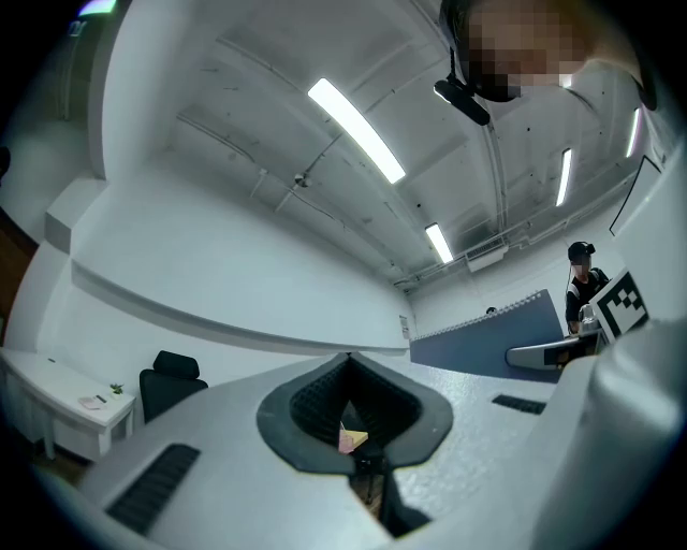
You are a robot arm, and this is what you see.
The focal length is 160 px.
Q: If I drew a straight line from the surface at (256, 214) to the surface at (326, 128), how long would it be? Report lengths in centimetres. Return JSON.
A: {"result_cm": 132.3}
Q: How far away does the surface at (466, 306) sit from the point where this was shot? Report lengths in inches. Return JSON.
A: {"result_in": 135.2}
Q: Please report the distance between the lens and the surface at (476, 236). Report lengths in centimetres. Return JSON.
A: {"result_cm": 319.0}
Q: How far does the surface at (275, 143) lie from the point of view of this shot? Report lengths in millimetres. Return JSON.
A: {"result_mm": 1565}
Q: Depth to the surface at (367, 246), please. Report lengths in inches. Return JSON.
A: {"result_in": 116.9}
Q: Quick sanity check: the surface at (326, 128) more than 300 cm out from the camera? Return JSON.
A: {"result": false}
